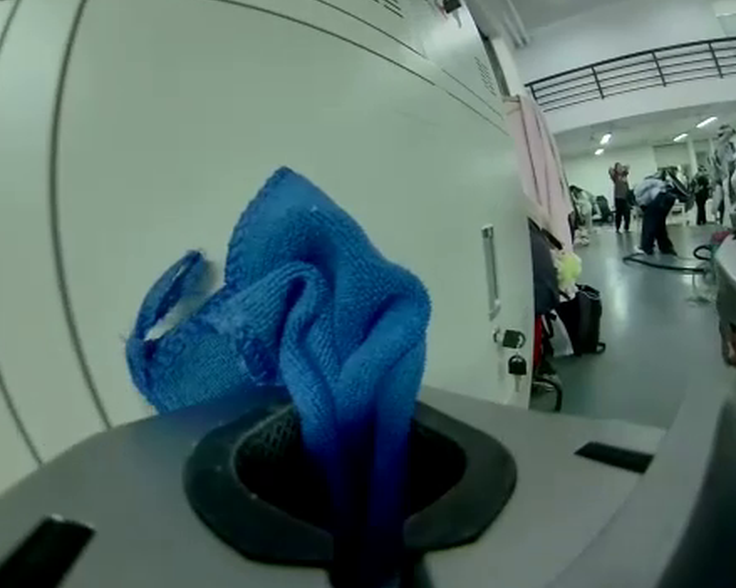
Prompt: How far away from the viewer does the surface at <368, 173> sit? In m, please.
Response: 0.133 meters.

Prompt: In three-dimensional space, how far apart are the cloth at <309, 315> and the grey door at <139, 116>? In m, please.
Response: 0.090 meters.

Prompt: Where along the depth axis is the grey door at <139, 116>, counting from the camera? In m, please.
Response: 0.052 meters.

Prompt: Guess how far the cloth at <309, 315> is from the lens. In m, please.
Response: 0.071 meters.

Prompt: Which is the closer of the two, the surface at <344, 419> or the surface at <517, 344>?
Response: The surface at <344, 419>.

